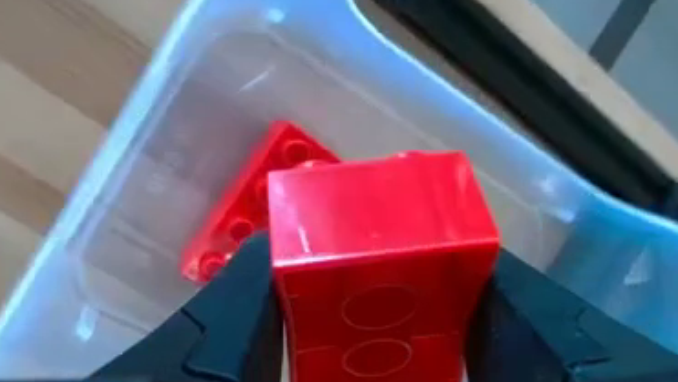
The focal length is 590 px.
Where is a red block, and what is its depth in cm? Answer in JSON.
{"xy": [384, 242], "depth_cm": 8.1}
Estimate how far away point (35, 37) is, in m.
0.20
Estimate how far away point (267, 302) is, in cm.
8.0
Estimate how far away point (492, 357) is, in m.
0.08
